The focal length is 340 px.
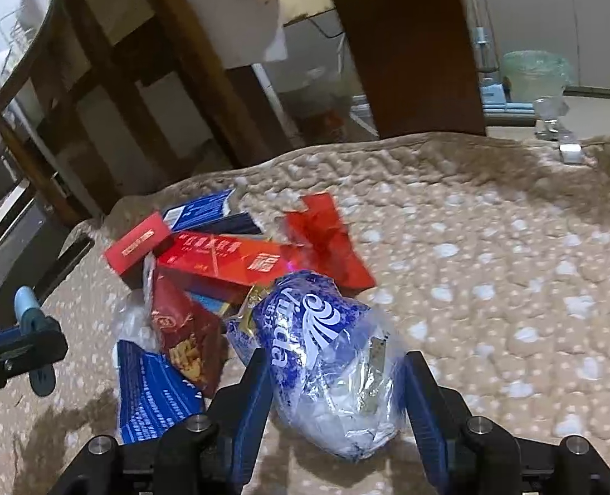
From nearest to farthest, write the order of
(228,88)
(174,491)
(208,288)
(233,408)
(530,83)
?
(174,491) < (233,408) < (208,288) < (228,88) < (530,83)

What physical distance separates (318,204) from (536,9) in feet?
4.422

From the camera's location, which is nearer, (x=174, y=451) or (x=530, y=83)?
(x=174, y=451)

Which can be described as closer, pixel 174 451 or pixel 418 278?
pixel 174 451

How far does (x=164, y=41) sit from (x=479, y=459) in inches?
15.04

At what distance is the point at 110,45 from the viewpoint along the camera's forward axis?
273 mm

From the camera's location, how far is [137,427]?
0.460 ft

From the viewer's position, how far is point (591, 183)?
0.194m

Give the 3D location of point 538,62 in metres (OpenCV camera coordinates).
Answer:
(0.821, -0.696, 0.891)

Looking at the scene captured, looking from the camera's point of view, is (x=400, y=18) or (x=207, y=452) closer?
(x=207, y=452)

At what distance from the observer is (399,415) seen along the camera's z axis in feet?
0.332

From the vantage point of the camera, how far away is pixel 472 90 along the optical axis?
0.215 m

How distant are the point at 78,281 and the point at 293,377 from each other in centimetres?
47.8

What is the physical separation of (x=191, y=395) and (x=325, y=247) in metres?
0.121

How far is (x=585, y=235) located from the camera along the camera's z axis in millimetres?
170

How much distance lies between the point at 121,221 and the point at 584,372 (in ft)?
1.833

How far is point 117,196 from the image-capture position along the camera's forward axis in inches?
18.32

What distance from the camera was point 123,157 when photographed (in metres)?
0.394

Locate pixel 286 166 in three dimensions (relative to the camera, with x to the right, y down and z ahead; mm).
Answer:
(-18, -78, 323)

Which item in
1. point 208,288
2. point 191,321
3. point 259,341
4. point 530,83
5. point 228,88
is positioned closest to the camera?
point 259,341

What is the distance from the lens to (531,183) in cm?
22.2

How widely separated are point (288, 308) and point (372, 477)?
0.093 meters

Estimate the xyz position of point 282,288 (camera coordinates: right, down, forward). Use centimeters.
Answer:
(-0.8, 1.5, 12.7)
